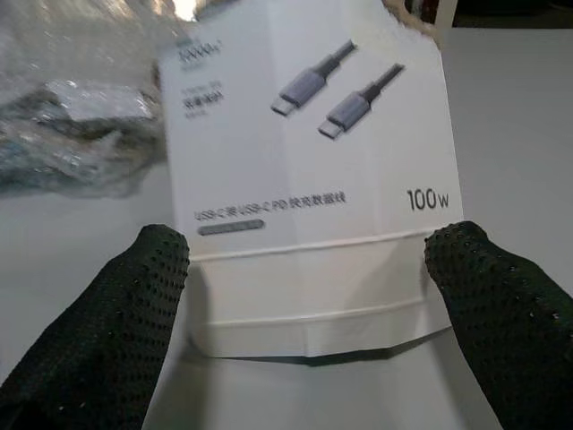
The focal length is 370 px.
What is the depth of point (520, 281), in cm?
6.7
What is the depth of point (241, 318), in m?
0.109
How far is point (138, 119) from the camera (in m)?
0.196
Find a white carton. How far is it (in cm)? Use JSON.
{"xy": [305, 223], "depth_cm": 10.4}
